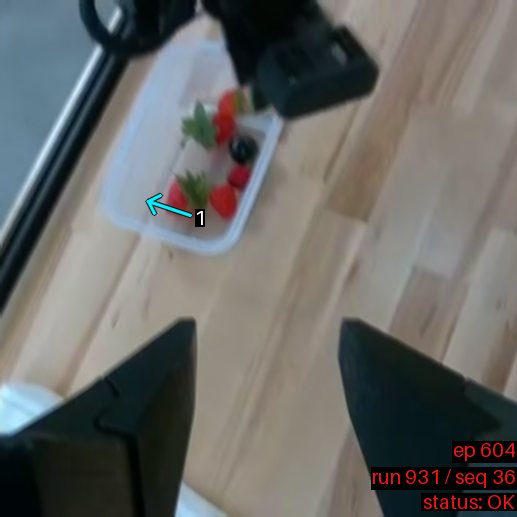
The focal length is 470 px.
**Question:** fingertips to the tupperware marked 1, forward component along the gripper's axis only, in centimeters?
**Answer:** 31.9 centimeters.

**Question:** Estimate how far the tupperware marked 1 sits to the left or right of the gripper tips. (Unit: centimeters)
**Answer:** 8.9 centimeters to the left.

